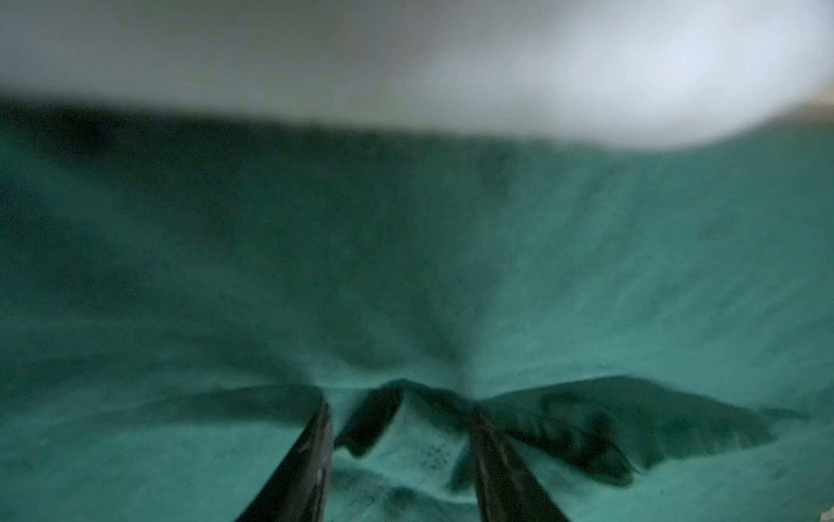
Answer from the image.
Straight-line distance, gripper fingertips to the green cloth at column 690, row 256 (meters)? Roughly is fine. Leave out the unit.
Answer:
0.10
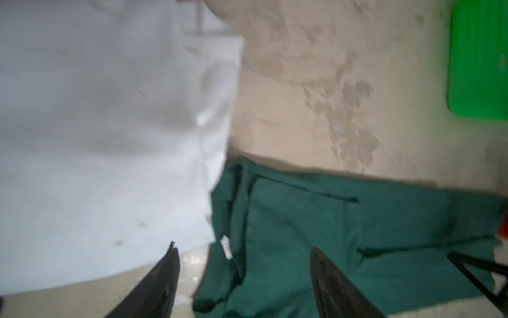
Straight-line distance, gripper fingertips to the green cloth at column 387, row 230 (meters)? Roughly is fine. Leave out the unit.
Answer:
0.35
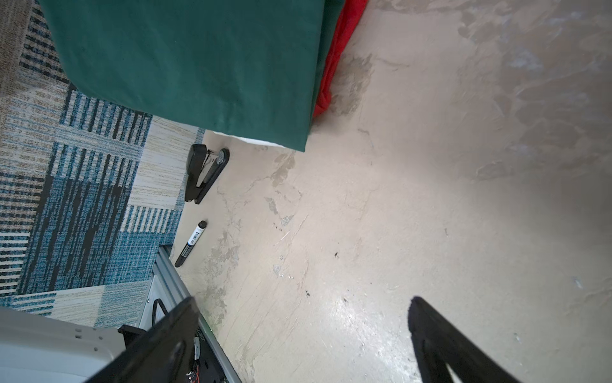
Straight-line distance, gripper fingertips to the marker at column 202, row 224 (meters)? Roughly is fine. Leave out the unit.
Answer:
0.43
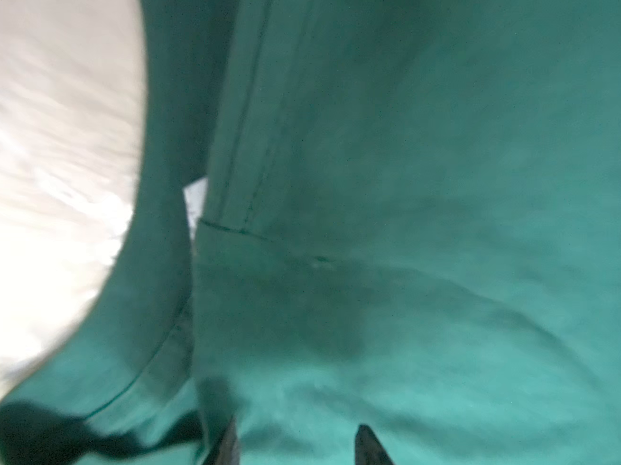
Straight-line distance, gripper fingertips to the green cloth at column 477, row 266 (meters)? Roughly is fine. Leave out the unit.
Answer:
0.07
